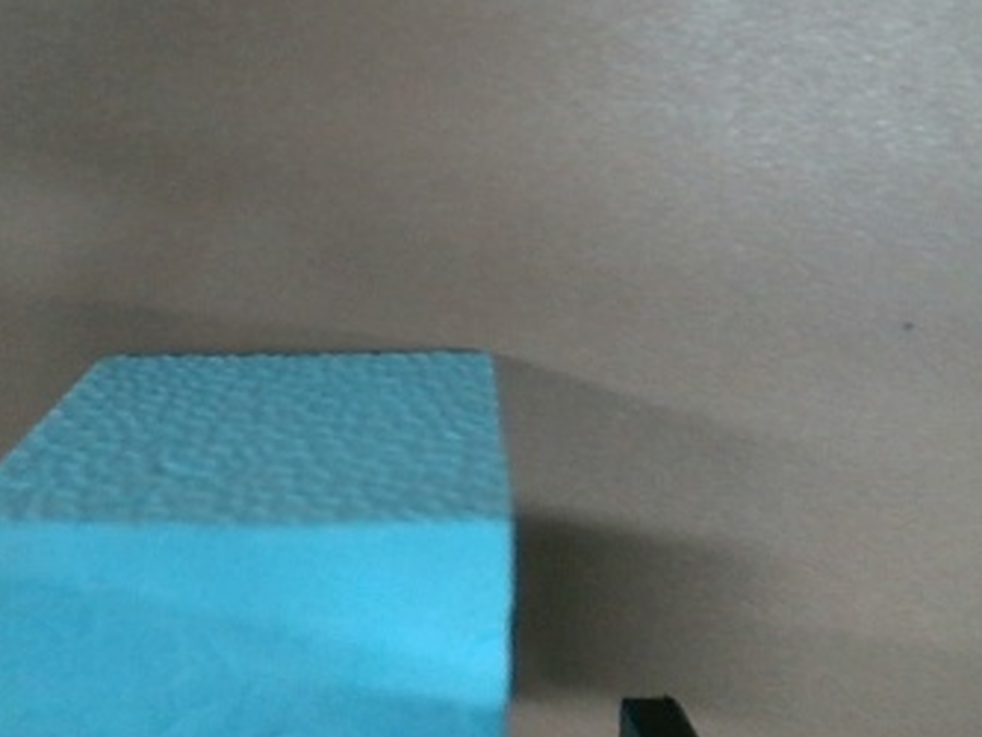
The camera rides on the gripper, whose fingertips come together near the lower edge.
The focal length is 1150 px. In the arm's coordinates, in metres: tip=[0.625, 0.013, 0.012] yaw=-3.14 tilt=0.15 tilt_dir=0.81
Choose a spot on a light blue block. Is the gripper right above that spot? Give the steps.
Light blue block: pixel (243, 667)
Going straight down, the gripper lands at: (288, 717)
Error right in the image ~ 0.003 m
Error up in the image ~ 0.033 m
Image right, in the arm's axes = (cos(yaw), sin(yaw)) = (cos(-3.14), sin(-3.14)) = (-1.000, -0.002)
Image up, in the arm's axes = (-sin(yaw), cos(yaw)) = (0.002, -1.000)
Move = error right * image right + error up * image up = 0.003 * (-1.000, -0.002) + 0.033 * (0.002, -1.000) = (-0.003, -0.033) m
New position = tip + move = (0.625, 0.013) + (-0.003, -0.033) = (0.622, -0.020) m
Distance to move = sqrt((-0.003)**2 + (-0.033)**2) = 0.033 m
Lined up (within 0.02 m)? 0.033 >= 0.02, so no
